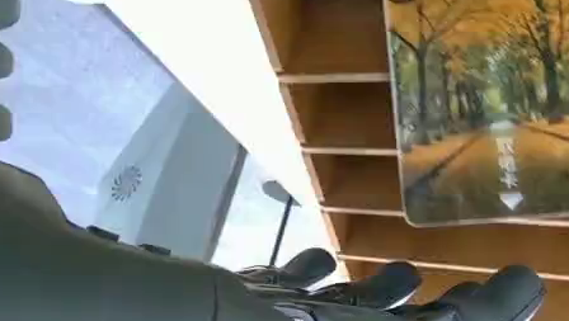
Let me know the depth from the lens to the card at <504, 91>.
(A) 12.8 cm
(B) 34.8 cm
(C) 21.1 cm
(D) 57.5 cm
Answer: (A)
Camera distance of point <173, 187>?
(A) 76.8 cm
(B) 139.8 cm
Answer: (B)
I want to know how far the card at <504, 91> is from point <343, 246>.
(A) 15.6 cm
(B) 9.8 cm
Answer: (B)
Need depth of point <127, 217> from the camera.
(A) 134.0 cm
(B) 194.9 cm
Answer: (A)
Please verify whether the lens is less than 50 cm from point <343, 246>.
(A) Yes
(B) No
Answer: (A)
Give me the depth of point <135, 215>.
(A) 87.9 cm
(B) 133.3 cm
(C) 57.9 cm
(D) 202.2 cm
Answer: (B)
